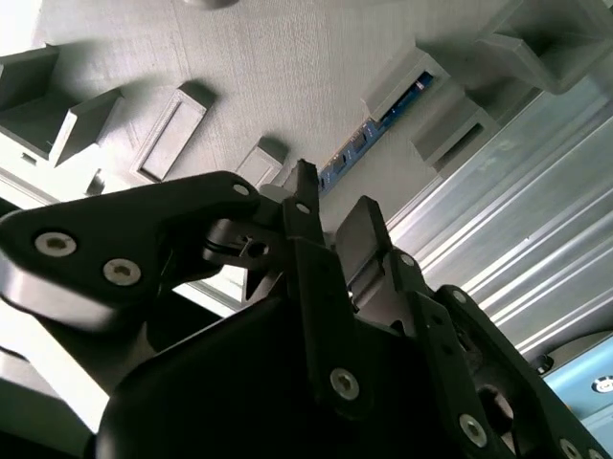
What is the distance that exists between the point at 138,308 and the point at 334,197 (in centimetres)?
16.7

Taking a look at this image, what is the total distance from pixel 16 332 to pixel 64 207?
0.081 ft

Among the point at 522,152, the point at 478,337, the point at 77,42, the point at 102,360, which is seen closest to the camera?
the point at 102,360

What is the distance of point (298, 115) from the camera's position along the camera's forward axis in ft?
0.654

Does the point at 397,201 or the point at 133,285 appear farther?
the point at 397,201

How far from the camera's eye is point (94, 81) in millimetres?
194

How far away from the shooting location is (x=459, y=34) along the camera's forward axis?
177mm

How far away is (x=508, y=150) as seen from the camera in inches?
8.34

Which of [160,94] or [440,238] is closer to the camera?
[160,94]

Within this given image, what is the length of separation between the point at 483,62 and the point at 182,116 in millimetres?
151

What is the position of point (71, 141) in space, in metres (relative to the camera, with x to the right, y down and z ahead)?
(-0.110, -0.040, 0.177)

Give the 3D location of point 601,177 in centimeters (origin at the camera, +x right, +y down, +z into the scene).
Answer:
(17.3, -2.9, 21.8)

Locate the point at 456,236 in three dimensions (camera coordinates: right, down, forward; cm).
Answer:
(9.7, 0.7, 24.3)

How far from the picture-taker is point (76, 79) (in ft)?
0.635

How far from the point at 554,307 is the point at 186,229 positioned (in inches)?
11.03

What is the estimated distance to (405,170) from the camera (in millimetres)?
215

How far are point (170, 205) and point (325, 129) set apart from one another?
128 millimetres

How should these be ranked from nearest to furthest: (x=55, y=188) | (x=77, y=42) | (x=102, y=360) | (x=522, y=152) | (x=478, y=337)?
(x=102, y=360) < (x=478, y=337) < (x=77, y=42) < (x=522, y=152) < (x=55, y=188)

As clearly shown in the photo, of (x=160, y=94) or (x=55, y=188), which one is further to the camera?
(x=55, y=188)

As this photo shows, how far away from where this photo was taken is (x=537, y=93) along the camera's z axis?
195 millimetres

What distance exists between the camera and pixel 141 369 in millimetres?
62

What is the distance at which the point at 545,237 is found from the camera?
0.242 metres

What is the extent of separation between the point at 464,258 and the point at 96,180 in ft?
0.792
